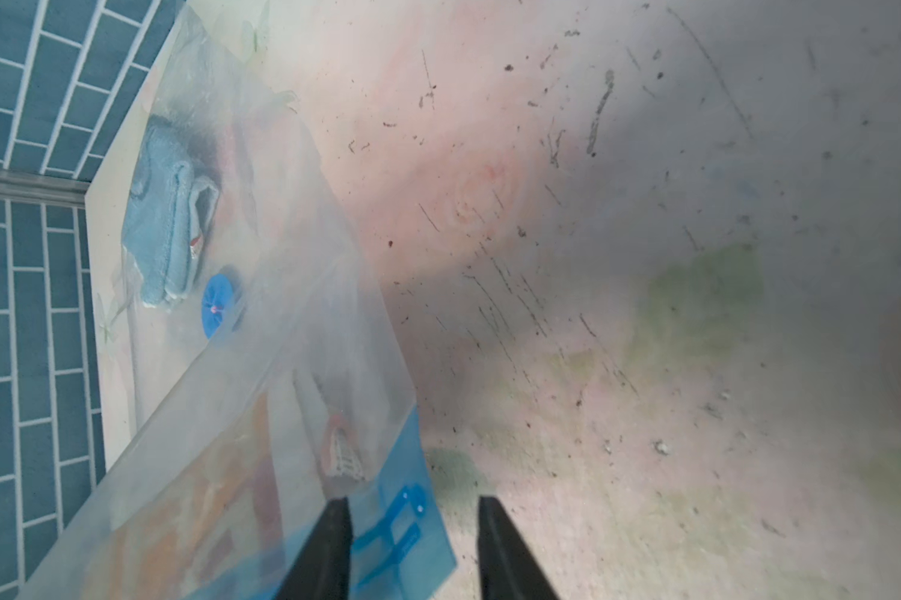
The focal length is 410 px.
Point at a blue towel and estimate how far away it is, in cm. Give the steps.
Position in the image: (163, 231)
Edge pixels: (144, 304), (186, 143)
Span in pixels = √((186 - 144)² + (304 - 143)²) = 166 px
Actual span ≈ 15.8 cm
Distance = focal length × actual span / span in pixels = 410 × 15.8 / 166 = 39.0 cm
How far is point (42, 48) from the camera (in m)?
0.45
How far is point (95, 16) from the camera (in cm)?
42.7
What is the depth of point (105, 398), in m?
0.58
